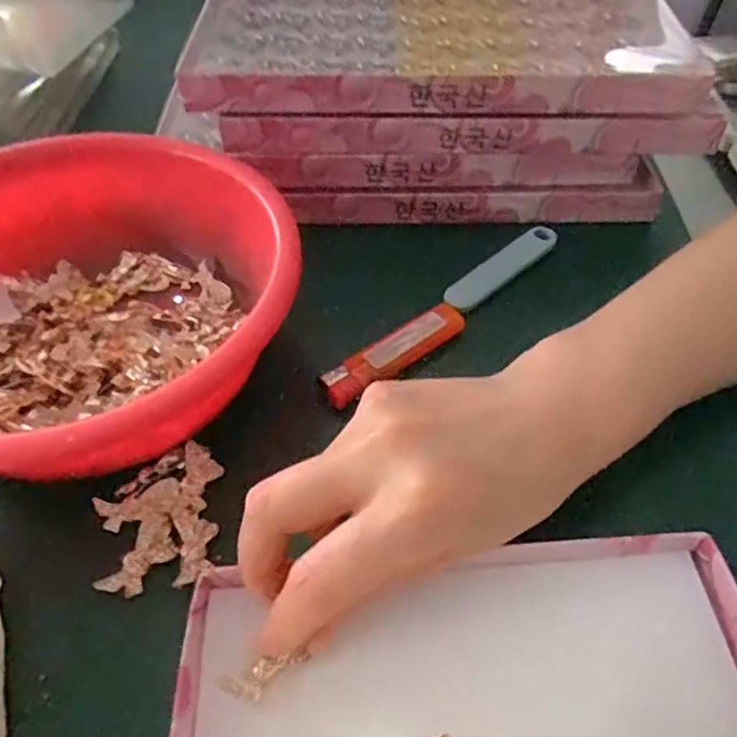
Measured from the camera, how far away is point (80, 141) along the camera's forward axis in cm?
32.5

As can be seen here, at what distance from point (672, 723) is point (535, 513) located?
8.8 centimetres

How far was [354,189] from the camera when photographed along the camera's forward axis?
0.376 metres

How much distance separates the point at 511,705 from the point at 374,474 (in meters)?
0.099

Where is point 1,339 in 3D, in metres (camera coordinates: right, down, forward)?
(-0.172, -0.014, 0.305)

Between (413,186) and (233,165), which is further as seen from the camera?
(413,186)

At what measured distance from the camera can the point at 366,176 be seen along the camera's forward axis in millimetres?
372

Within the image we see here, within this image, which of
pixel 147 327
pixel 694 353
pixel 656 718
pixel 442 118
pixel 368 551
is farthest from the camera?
pixel 442 118

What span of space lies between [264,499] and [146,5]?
654 millimetres

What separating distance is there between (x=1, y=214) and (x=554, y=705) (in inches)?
13.36

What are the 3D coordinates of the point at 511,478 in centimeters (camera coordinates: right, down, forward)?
(4.7, 3.6, 20.3)

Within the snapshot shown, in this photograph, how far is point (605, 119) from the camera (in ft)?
1.138

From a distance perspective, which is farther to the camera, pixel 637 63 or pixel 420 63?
pixel 420 63

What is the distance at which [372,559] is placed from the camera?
7.34 inches

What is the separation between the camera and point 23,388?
29.3cm

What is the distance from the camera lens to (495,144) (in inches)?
14.02

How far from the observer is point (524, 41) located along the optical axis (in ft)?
1.254

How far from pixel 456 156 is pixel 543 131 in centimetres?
5.1

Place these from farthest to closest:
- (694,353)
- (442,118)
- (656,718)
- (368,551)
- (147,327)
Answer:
(442,118) > (147,327) > (694,353) > (656,718) > (368,551)

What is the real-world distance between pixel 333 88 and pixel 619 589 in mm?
277

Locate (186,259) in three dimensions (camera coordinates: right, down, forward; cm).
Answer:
(-10.1, -6.2, 35.8)

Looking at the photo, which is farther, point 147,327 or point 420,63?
point 420,63

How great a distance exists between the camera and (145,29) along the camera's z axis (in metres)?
0.672
